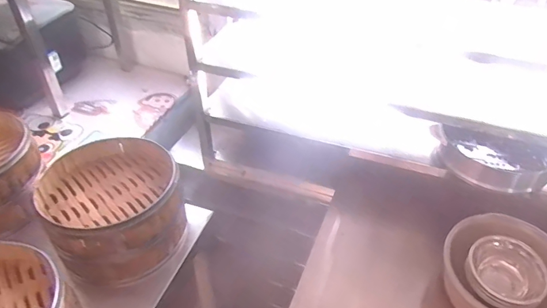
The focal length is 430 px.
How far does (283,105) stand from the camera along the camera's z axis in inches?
55.35

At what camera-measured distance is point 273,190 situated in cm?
128.0

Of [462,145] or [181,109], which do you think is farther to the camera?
[181,109]

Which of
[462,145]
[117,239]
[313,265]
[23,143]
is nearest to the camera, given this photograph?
[117,239]

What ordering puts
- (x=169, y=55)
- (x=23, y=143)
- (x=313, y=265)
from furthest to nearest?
1. (x=169, y=55)
2. (x=313, y=265)
3. (x=23, y=143)

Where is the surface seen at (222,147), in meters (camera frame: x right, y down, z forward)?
(-0.173, -0.026, 1.518)

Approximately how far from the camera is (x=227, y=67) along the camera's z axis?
4.026 feet

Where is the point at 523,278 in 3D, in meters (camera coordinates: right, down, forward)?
(0.511, 0.254, 0.836)

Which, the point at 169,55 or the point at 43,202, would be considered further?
the point at 169,55

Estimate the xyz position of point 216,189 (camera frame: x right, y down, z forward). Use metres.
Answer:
(-0.167, 0.104, 1.320)

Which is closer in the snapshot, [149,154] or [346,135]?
[149,154]

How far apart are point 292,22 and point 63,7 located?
0.697 m

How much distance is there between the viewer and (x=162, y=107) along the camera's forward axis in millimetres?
1391

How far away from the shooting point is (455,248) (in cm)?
88.6

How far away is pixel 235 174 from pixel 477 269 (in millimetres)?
718

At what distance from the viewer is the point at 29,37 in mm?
1183

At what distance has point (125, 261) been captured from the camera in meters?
0.694

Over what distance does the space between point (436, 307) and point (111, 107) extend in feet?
3.706

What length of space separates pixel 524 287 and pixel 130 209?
769mm

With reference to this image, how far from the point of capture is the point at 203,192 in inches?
52.44

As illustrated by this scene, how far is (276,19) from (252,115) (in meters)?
0.323

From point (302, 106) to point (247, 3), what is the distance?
14.84 inches

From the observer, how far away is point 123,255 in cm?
68.8
